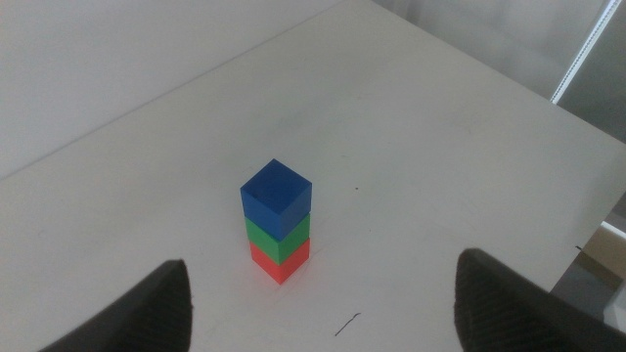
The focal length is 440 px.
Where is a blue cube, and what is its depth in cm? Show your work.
Location: (277, 190)
Edge pixels: (257, 224), (295, 173)
Span in pixels = sqrt((295 - 257)^2 + (224 - 173)^2) = 64 px
True span: about 6.5 cm
Depth = focal length * true span / span in pixels = 440 * 6.5 / 64 = 44.7 cm
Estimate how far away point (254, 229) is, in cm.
46.7
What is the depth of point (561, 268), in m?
0.545
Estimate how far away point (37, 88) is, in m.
0.569
